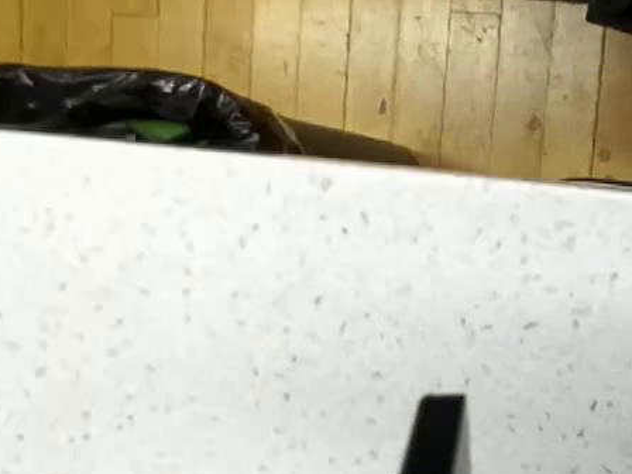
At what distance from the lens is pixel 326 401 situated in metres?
0.311

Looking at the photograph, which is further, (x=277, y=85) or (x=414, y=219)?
(x=277, y=85)

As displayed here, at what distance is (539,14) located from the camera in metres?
1.129

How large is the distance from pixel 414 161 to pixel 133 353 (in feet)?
2.820

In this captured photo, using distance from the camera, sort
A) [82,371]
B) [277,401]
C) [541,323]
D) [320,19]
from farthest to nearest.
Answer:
[320,19], [82,371], [277,401], [541,323]

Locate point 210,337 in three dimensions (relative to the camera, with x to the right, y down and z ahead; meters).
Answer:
(-0.030, 0.031, 0.324)

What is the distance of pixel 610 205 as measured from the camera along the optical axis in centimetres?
27.4

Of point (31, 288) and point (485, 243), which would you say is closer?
point (485, 243)

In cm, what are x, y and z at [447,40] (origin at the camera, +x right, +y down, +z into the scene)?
(14.9, -22.1, 117.3)

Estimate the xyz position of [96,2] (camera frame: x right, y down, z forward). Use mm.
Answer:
(-249, -276, 1340)

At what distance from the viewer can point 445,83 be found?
3.865ft

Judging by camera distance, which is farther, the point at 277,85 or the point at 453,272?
the point at 277,85

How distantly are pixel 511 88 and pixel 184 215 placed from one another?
87.6cm

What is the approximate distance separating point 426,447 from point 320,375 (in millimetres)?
175

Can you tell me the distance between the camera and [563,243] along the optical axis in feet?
0.917

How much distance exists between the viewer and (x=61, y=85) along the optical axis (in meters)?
0.765

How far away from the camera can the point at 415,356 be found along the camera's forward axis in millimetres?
299

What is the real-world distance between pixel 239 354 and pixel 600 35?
2.908ft

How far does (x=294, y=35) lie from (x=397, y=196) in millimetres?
973

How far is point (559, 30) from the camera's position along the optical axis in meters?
1.121

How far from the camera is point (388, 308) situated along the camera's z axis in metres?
0.301

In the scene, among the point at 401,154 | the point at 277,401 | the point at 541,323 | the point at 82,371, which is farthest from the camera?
the point at 401,154

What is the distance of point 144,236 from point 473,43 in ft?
2.916
